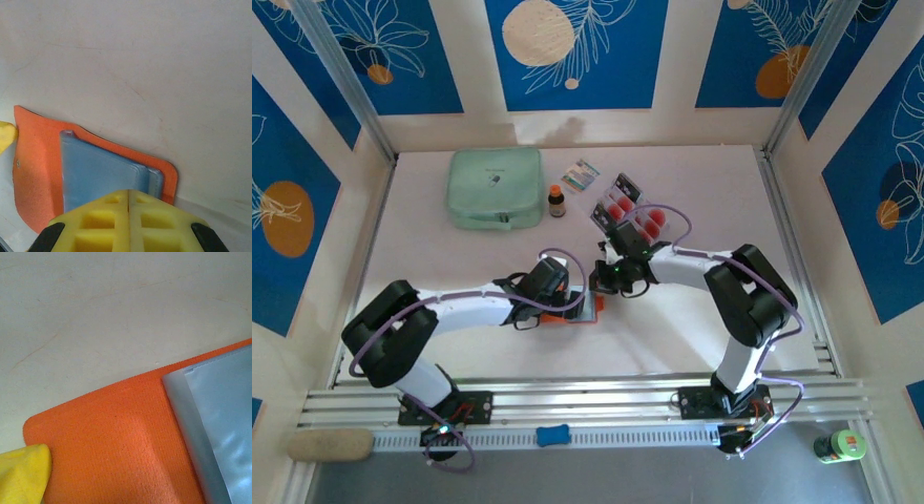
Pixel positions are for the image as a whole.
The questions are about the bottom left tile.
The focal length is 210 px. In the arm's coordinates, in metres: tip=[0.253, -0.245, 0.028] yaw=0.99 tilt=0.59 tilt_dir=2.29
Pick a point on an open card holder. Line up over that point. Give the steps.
Open card holder: pixel (239, 409)
Where the gripper would land: (150, 449)
Gap right in the picture ≈ 0.045 m
Gap up in the picture ≈ 0.019 m
Picture right, in the arm's axes = (cos(yaw), sin(yaw)) = (cos(0.99), sin(0.99)) = (0.549, 0.836)
Picture up, in the arm's axes = (-sin(yaw), cos(yaw)) = (-0.836, 0.549)
Move = gap right * picture right + gap up * picture up = 0.045 * (0.549, 0.836) + 0.019 * (-0.836, 0.549) = (0.009, 0.048) m
Target = tip + move = (0.253, -0.245) + (0.009, 0.048) = (0.262, -0.197) m
Distance to move = sqrt(0.009^2 + 0.048^2) = 0.049 m
Already lined up (within 0.02 m)? 0.049 >= 0.02, so no
